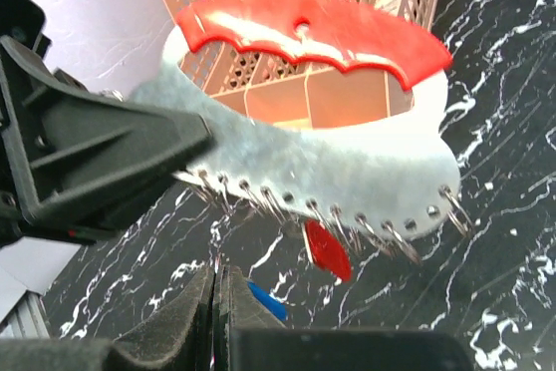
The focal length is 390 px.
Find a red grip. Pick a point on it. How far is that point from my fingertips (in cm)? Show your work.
Where the fingertips would meet: at (216, 273), depth ≈ 14.9 cm
Red grip: at (347, 35), depth ≈ 15.6 cm
Ahead = object depth - fingertip depth = 15.6 - 14.9 = 0.7 cm
Right of the fingertips ≈ 5.2 cm
Down from the fingertips ≈ -9.4 cm
Distance = √(ahead² + right² + down²) = √(0.7² + 5.2² + (-9.4)²) = 10.8 cm
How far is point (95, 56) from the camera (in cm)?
60.4
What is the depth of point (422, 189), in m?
0.146
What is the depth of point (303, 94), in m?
0.429
